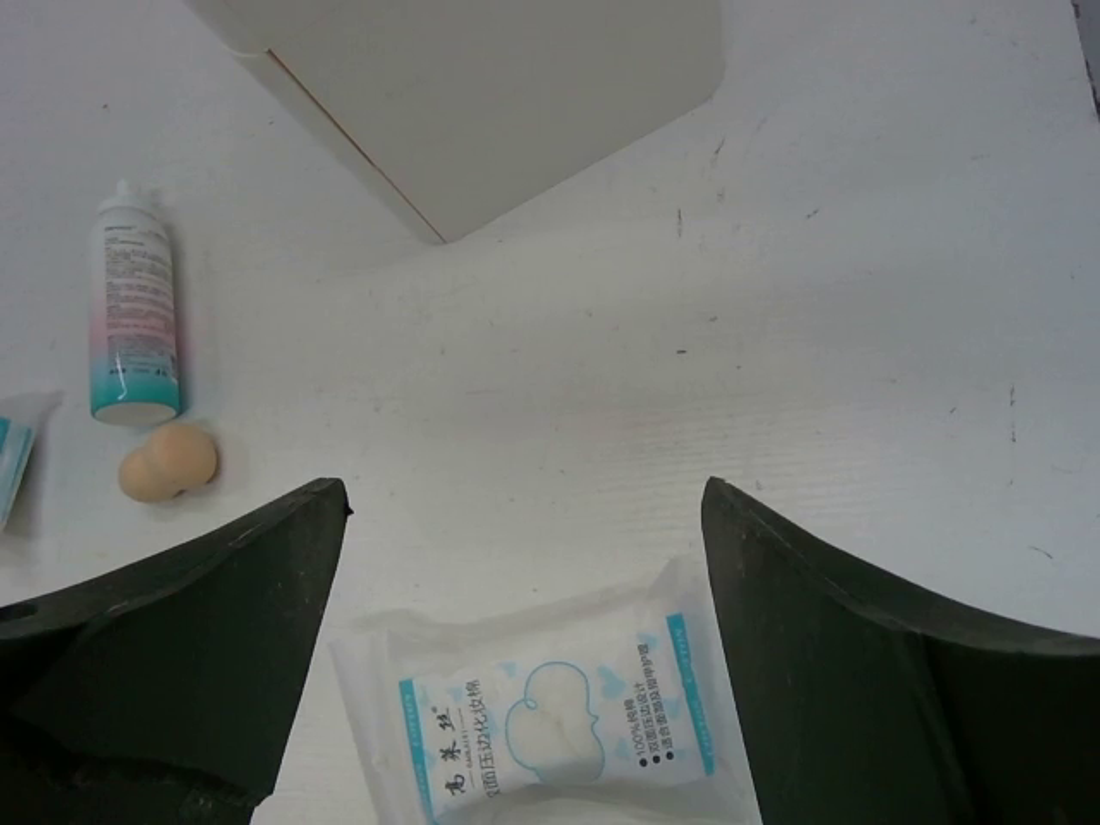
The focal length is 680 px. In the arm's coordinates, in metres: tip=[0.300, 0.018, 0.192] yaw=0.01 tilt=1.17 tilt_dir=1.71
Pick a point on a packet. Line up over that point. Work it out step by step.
Packet: pixel (550, 714)
Going straight down, the gripper lands at: (645, 554)
Error right in the image ≈ -0.033 m
Error up in the image ≈ -0.065 m
Image right, in the arm's axes = (cos(yaw), sin(yaw)) = (cos(0.01), sin(0.01)) = (1.000, 0.010)
Image up, in the arm's axes = (-sin(yaw), cos(yaw)) = (-0.010, 1.000)
Move = error right × image right + error up × image up = -0.033 × (1.000, 0.010) + (-0.065) × (-0.010, 1.000) = (-0.032, -0.065) m
New position = tip + move = (0.300, 0.018) + (-0.032, -0.065) = (0.268, -0.047) m
Length of the move = √((-0.032)² + (-0.065)²) = 0.072 m
Lined up already (within 0.02 m)? 0.072 ≥ 0.02, so no
